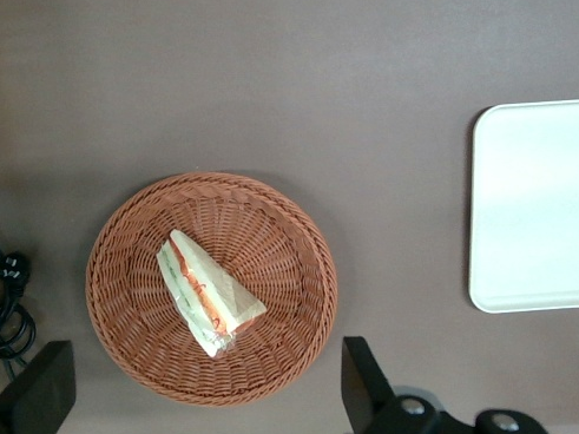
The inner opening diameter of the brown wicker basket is 10.8 inches.
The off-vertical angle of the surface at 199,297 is 46 deg.
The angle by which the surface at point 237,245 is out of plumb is 88 deg.
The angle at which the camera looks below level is 75 deg.
